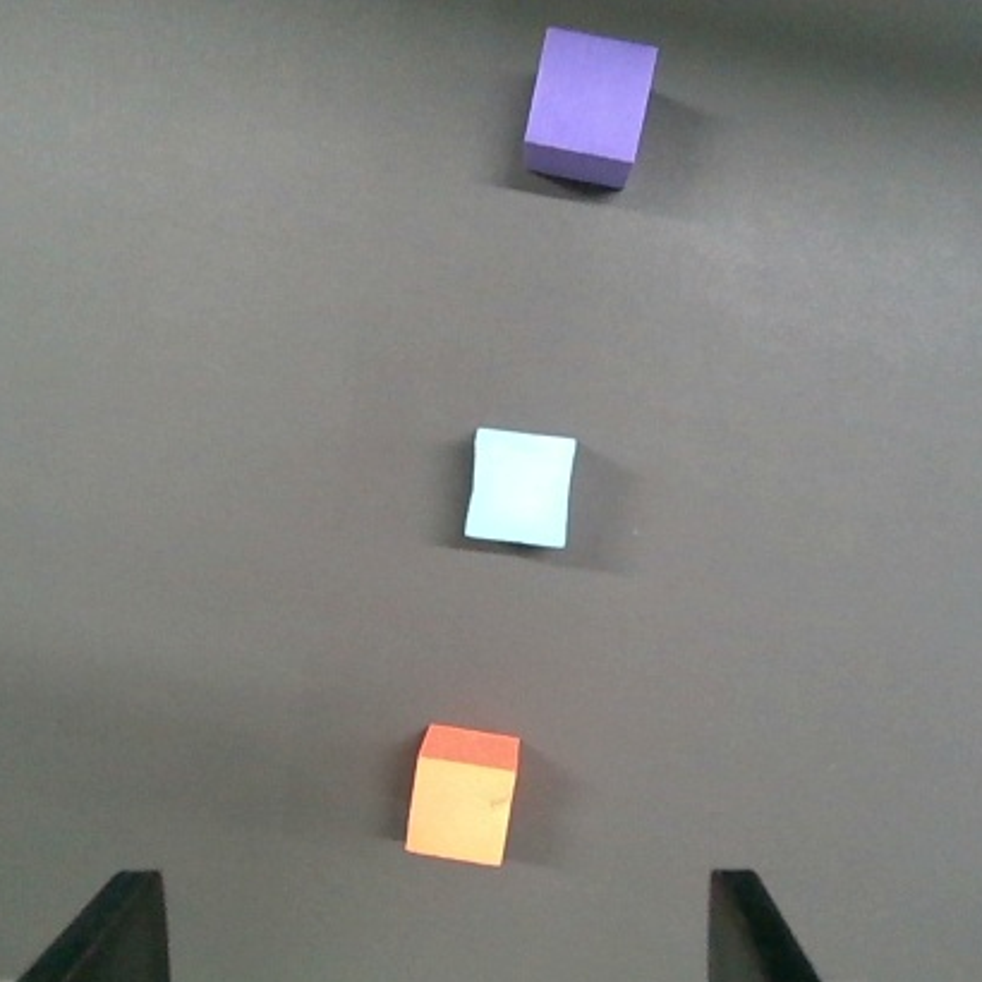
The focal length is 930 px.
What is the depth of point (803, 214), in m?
0.550
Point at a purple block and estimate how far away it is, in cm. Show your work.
Pixel: (595, 80)
Opposite edges: (532, 97), (643, 119)
Size in pixels = sqrt((643 - 532)**2 + (119 - 97)**2) = 113 px
Real size ~ 6.1 cm
Depth = focal length * real size / size in pixels = 930 * 6.1 / 113 = 50.2 cm
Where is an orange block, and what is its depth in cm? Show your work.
Pixel: (465, 770)
Opposite edges: (451, 859), (473, 731)
Size in pixels = sqrt((473 - 451)**2 + (859 - 731)**2) = 130 px
Real size ~ 8.0 cm
Depth = focal length * real size / size in pixels = 930 * 8.0 / 130 = 57.2 cm
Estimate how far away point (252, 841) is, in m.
0.638
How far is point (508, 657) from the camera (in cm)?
60.6
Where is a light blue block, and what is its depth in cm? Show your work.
Pixel: (518, 501)
Opposite edges: (515, 541), (526, 434)
Size in pixels = sqrt((526 - 515)**2 + (541 - 434)**2) = 108 px
Real size ~ 6.2 cm
Depth = focal length * real size / size in pixels = 930 * 6.2 / 108 = 53.4 cm
